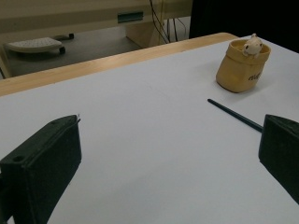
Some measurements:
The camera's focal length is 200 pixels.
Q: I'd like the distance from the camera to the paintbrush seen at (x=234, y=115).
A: around 33.0 centimetres
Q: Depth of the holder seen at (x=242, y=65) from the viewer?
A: around 35.0 centimetres
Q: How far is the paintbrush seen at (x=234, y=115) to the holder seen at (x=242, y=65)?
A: around 9.1 centimetres
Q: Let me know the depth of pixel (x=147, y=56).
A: around 52.5 centimetres
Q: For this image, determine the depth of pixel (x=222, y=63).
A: around 38.1 centimetres
